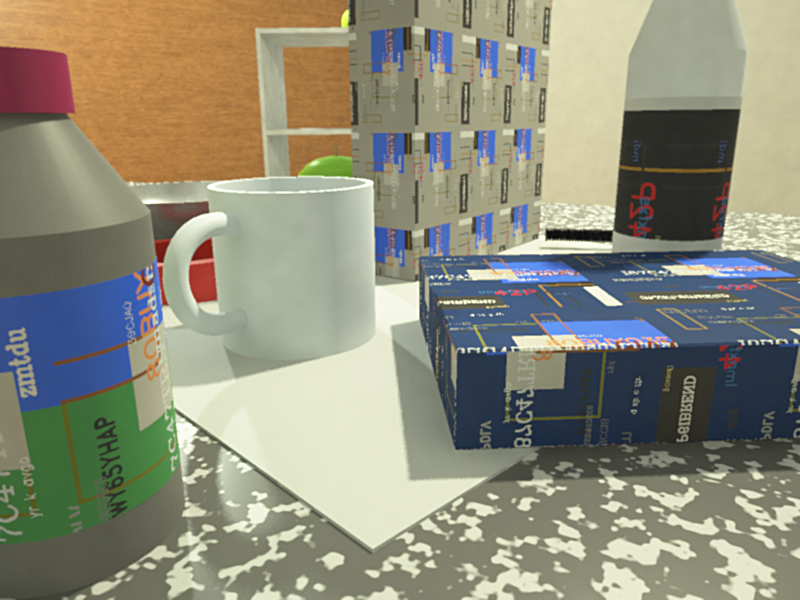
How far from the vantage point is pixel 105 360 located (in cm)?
14.1

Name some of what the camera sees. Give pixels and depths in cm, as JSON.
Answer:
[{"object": "box", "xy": [613, 347], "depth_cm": 19.7}]

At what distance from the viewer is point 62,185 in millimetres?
133

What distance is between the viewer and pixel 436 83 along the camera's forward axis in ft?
1.31

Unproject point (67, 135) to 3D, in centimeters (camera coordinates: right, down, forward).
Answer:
(-7.5, -3.7, 14.0)

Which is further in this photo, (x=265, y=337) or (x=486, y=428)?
(x=265, y=337)

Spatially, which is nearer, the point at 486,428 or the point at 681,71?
the point at 486,428

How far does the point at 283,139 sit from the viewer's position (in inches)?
73.33

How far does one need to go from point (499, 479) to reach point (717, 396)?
0.08 m

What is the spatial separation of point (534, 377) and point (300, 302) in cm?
12.0

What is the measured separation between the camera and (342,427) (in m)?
0.22

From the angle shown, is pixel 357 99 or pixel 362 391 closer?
pixel 362 391

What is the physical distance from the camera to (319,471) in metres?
0.19

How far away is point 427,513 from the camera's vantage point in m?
0.17

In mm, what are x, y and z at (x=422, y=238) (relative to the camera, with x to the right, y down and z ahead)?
(15, -41, 415)

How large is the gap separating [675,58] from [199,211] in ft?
1.08

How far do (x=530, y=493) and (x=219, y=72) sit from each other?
154.83 inches

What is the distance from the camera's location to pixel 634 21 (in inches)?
115.65
